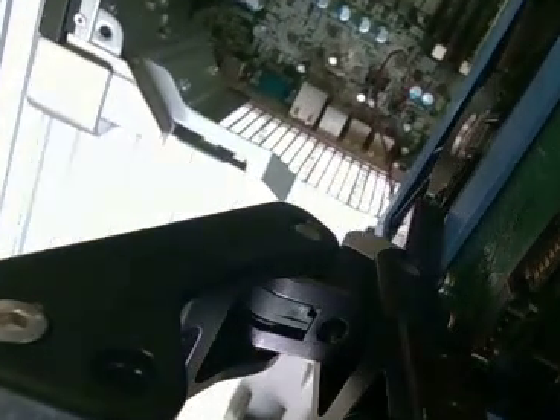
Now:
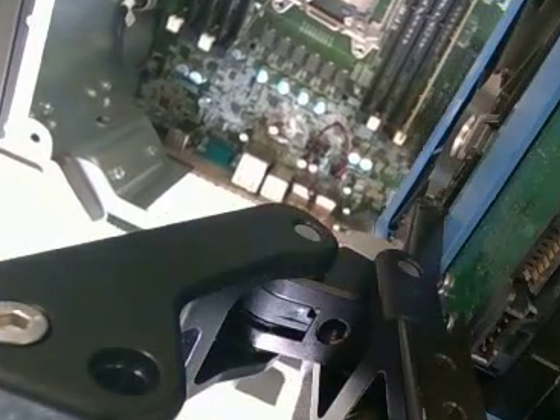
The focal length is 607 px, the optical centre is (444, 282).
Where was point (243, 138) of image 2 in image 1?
[300, 69]
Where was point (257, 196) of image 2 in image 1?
[315, 130]
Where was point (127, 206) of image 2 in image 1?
[196, 118]
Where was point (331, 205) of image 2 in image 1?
[390, 143]
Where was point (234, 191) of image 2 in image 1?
[291, 125]
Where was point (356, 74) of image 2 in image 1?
[420, 0]
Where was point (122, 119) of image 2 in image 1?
[183, 34]
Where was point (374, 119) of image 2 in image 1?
[440, 48]
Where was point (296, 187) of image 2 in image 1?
[354, 122]
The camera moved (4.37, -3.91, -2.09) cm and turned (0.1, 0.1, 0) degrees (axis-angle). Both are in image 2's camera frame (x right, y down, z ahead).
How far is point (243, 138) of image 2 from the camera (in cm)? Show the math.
Same point in image 1: (300, 69)
Lens distortion: small
With the camera's turn undone = (300, 69) rotated by (-0.1, -0.1, 0) degrees = (299, 70)
Disparity in y = 70 - 138 = -68 px
Pixels from centre = 70 - 282 = -212 px
Depth = (focal length * move down - pixels from centre * move ahead) / disparity = (607 * (-3.91) - (-212) * (-2.09)) / (-68) = (-2373.37 - 443.08) / (-68) = -2816.45 / (-68) = 41.4 cm
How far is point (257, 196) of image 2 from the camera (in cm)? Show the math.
Same point in image 1: (315, 130)
Lens distortion: small
With the camera's turn undone = (315, 130) rotated by (-0.1, -0.1, 0) degrees = (314, 131)
Disparity in y = 131 - 196 = -65 px
Pixels from centre = 131 - 282 = -151 px
Depth = (focal length * move down - pixels from centre * move ahead) / disparity = (607 * (-3.91) - (-151) * (-2.09)) / (-65) = (-2373.37 - 315.59) / (-65) = -2688.96 / (-65) = 41.4 cm
